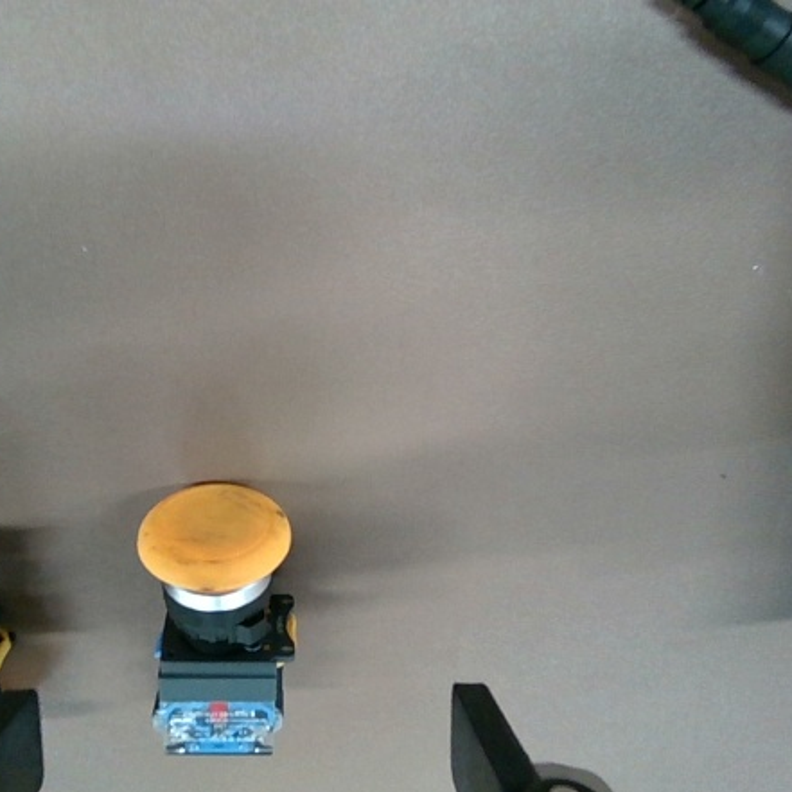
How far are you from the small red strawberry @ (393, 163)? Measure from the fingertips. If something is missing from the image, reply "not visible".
not visible
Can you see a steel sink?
No.
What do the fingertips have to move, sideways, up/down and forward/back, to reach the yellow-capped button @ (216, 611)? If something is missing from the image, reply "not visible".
1.0 cm to the left, 1.7 cm up, 1.4 cm forward.
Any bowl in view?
No.
